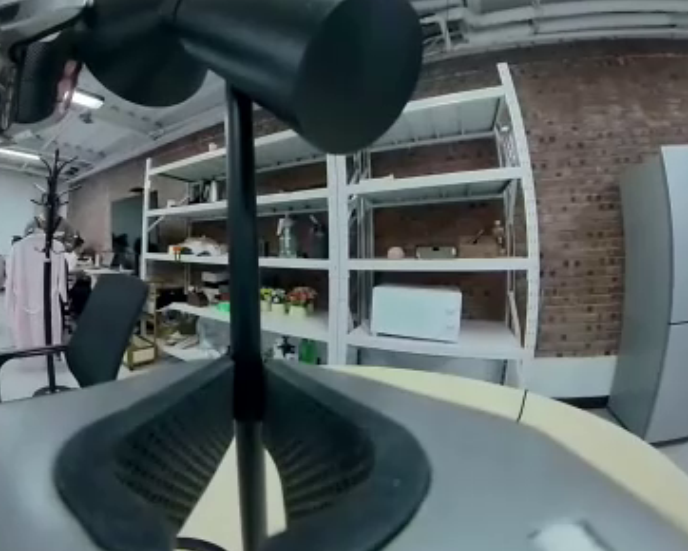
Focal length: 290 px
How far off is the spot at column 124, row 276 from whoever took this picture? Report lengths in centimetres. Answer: about 84.4 cm
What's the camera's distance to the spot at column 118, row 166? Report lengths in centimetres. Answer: about 340.1 cm
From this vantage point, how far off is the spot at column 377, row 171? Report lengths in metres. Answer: about 2.167 m
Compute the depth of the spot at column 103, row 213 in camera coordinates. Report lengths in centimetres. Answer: about 359.8 cm
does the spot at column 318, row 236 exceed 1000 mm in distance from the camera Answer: yes
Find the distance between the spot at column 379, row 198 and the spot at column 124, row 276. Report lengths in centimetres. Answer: about 153.5 cm
